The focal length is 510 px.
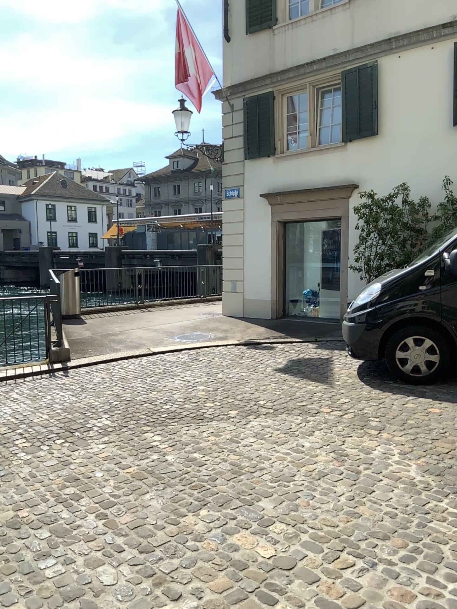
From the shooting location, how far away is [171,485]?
3219 millimetres

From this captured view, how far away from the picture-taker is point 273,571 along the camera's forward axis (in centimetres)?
231

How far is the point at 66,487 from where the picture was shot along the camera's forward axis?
3242 mm

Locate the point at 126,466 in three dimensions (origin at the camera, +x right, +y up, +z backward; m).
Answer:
(-0.72, -1.14, -3.54)

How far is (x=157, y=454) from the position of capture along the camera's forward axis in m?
3.73

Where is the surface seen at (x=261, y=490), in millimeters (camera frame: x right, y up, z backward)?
(198, -1148, -3100)

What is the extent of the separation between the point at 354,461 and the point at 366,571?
1.24 metres

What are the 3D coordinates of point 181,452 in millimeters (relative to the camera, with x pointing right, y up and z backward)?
(-361, -1110, -3762)

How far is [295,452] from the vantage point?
3.68 metres

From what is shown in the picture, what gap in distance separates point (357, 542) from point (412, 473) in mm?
958

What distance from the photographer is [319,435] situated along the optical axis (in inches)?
157

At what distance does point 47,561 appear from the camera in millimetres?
2457

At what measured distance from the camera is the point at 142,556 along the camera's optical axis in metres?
2.46

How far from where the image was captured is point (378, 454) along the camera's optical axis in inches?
142
